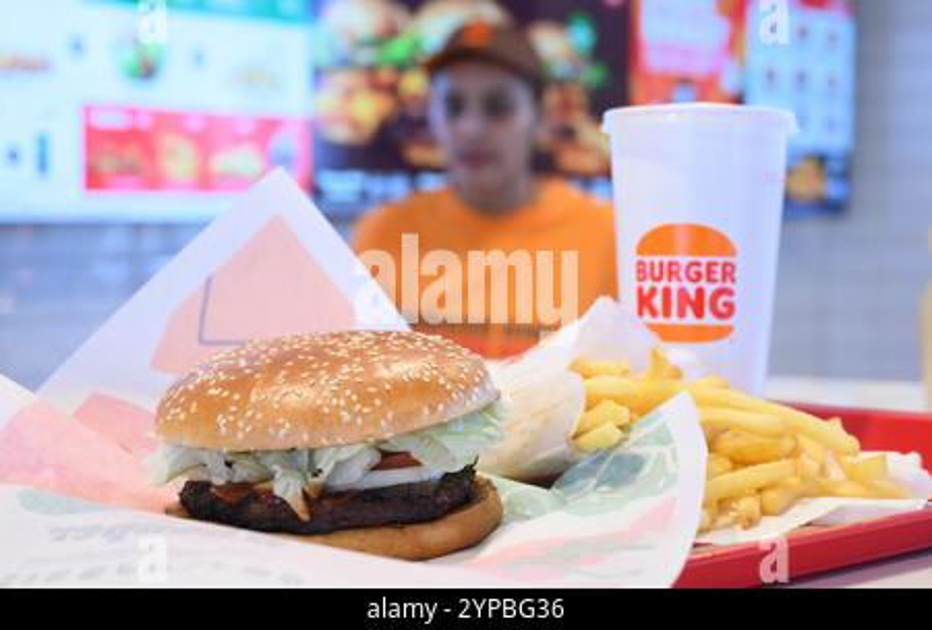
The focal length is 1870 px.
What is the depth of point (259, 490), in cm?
65.8
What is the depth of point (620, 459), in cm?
70.5
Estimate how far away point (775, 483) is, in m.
0.688
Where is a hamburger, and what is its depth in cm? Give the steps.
Position in the image: (336, 440)
Opposite edges: (158, 432), (498, 440)
Size in pixels = √((498 − 158)² + (440 − 432)²) = 340 px
Real size ≈ 12.1 cm
Distance from the camera = focal length × real size / size in pixels = 1870 × 12.1 / 340 = 66.5 cm
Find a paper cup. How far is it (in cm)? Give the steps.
Position in the image: (701, 226)
Opposite edges: (686, 106), (736, 386)
Size in pixels = √((736 − 686)² + (386 − 106)²) = 284 px
Real size ≈ 12.6 cm
Distance from the camera = focal length × real size / size in pixels = 1870 × 12.6 / 284 = 83.0 cm
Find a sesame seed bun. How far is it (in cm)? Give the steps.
Position in the image: (322, 390)
Opposite edges: (156, 415), (487, 374)
Size in pixels = √((487 − 156)² + (415 − 374)²) = 334 px
Real size ≈ 11.9 cm
Distance from the camera = focal length × real size / size in pixels = 1870 × 11.9 / 334 = 66.6 cm
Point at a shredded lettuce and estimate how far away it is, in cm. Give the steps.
Position in the image: (330, 461)
Opposite edges: (152, 477), (500, 436)
Size in pixels = √((500 − 152)² + (477 − 436)²) = 350 px
Real size ≈ 12.5 cm
Distance from the camera = focal length × real size / size in pixels = 1870 × 12.5 / 350 = 66.8 cm
